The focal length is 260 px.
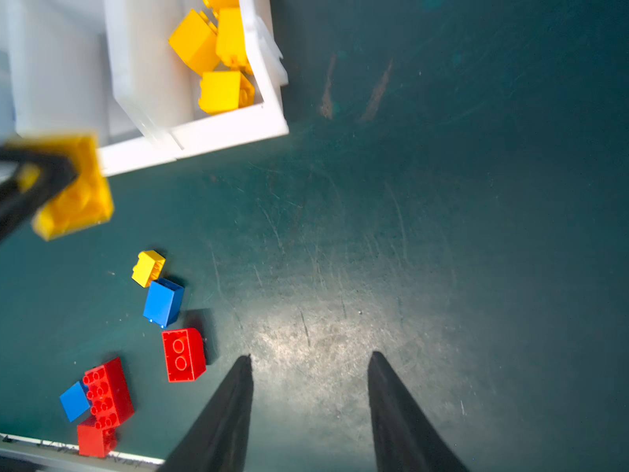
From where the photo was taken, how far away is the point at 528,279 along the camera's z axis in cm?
21.7

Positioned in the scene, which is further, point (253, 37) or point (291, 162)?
point (291, 162)

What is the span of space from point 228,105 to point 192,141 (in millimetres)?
46

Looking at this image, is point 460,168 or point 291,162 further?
point 291,162

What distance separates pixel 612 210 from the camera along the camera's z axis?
203 millimetres

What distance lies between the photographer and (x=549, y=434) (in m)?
0.22

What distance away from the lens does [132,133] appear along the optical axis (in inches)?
11.53

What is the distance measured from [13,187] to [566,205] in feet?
1.13

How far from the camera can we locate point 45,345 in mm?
341

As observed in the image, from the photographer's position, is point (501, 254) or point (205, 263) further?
point (205, 263)

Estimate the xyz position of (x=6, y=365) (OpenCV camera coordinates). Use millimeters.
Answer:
(-429, 168, 360)

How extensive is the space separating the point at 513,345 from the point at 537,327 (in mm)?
22

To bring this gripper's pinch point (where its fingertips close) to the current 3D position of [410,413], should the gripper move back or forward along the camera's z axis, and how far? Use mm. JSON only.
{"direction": "back", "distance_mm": 27}

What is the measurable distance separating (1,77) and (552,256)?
23.31 inches

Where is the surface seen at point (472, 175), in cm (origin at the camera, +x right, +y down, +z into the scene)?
(13.0, -4.8, 22.1)

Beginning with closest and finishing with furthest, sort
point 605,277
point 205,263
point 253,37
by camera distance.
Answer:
point 253,37 → point 605,277 → point 205,263

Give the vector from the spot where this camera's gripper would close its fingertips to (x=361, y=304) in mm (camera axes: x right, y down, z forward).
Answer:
(47, 12, 150)

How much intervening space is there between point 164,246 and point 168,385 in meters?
0.15

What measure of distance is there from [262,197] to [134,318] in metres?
0.21

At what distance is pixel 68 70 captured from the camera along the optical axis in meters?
0.26

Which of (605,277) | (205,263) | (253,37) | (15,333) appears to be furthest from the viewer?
(15,333)

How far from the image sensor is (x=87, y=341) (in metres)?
0.33

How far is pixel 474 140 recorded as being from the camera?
8.65 inches

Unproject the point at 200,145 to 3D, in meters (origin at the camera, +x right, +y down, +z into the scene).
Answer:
(-0.107, -0.080, 0.238)

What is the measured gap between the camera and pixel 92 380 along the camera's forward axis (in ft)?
0.99

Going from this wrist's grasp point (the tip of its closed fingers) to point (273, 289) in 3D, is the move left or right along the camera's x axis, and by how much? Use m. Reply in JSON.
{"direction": "left", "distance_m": 0.036}

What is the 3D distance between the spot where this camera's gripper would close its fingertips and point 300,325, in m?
0.17
